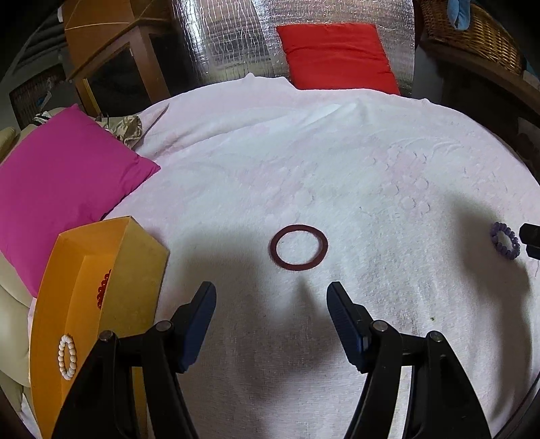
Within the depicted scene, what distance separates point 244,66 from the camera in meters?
0.677

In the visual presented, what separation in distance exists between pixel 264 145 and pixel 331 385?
0.327 m

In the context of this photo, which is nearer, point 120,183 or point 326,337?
point 326,337

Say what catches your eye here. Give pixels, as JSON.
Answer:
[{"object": "red bead bracelet", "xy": [103, 287]}, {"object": "wooden cabinet", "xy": [111, 50]}, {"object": "wicker basket", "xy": [473, 29]}, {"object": "silver foil sheet", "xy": [229, 37]}, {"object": "dark red bangle", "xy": [299, 247]}, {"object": "magenta cushion", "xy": [63, 179]}]

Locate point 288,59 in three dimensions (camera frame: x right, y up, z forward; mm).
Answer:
(67, 627, 558)

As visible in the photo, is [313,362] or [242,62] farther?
[242,62]

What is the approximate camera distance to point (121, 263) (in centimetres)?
13.1

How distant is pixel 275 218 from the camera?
212mm

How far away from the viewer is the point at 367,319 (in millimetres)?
79

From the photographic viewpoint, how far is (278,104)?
15.81 inches

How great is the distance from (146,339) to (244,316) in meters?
0.098

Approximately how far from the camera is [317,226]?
197 millimetres

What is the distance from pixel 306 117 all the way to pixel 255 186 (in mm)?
234

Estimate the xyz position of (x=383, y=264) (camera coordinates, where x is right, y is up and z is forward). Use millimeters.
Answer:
(99, -28, 160)

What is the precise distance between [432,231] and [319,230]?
12.2 cm

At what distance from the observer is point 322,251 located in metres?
0.180

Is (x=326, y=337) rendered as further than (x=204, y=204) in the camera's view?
No

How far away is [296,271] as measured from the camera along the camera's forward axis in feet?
0.565
